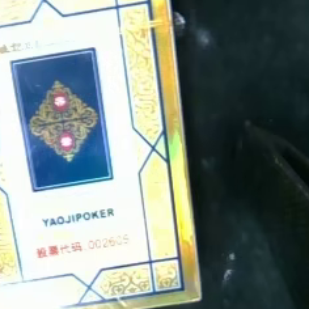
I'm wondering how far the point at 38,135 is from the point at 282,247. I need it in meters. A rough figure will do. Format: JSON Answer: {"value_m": 0.06}
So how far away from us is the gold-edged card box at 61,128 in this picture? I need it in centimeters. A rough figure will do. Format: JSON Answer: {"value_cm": 10}
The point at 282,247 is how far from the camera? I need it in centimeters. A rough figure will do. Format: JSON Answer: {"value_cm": 11}
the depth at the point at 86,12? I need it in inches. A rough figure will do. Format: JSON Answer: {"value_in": 4}
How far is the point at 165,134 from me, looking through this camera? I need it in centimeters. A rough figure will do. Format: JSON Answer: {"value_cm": 11}
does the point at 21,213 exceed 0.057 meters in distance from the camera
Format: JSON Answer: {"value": true}
